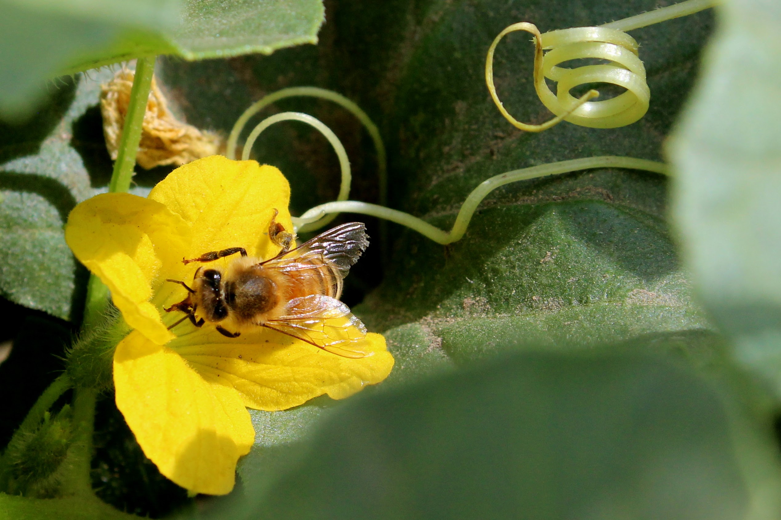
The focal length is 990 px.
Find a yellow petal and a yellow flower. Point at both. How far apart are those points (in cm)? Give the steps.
Yellow petal: at (283, 367), depth ≈ 7.3 cm
Yellow flower: at (192, 359), depth ≈ 7.5 cm
Offset across the image ≈ 0.7 cm
Depth offset = 7.5 - 7.3 = 0.2 cm
Distance = √(offset across the image² + depth offset²) = √(0.7² + 0.2²) = 0.7 cm
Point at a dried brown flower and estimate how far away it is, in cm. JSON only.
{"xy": [154, 127], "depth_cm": 8.5}
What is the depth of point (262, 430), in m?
0.071
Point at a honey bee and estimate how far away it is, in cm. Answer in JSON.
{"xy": [282, 290], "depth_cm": 7.8}
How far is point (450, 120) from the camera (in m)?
0.088
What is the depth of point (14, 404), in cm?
8.4
